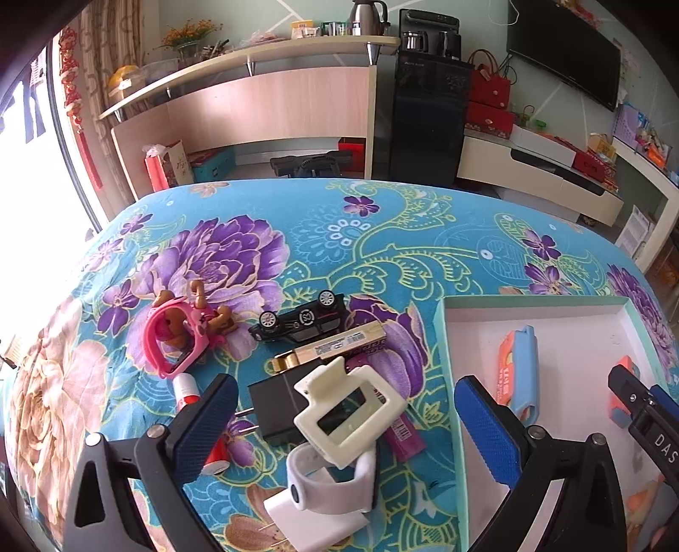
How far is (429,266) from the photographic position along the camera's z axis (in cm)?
24.4

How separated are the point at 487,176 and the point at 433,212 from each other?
3.612ft

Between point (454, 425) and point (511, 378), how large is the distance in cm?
4.9

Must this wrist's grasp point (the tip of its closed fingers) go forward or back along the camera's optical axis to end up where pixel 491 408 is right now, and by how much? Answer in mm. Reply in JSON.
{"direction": "back", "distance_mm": 53}

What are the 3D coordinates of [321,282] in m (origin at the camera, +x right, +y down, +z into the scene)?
(-0.021, -0.015, 0.230)

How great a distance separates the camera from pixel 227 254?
258mm

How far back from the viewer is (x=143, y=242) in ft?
0.92

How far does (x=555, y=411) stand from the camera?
0.14 metres

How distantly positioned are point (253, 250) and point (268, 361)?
13.0cm

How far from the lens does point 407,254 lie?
25.2 centimetres

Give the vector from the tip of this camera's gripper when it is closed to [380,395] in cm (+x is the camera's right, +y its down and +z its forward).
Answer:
(1.9, 1.7, 0.3)

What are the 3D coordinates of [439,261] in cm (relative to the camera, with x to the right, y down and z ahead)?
(9.4, -3.8, 24.7)

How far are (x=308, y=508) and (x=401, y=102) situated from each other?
1233mm

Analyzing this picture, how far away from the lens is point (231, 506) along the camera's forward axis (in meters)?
0.11

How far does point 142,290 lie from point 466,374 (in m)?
0.33

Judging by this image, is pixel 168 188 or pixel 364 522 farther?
pixel 168 188

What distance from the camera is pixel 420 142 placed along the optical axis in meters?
0.99

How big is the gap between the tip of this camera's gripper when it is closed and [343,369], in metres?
0.002

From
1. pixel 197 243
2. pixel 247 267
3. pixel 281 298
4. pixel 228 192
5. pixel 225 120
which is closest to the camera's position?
pixel 281 298

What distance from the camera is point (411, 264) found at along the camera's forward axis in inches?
9.65

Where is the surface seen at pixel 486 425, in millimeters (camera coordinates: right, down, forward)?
(51, 45, 75)

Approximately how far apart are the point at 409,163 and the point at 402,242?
102.6 cm

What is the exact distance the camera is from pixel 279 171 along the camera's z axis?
1.11m

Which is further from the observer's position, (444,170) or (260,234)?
(444,170)

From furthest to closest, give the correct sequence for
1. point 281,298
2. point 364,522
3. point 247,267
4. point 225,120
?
point 225,120 → point 247,267 → point 281,298 → point 364,522

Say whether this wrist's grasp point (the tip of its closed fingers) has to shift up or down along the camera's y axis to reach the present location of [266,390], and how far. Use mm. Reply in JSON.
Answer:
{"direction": "down", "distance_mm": 19}

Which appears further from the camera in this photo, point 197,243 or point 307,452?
point 197,243
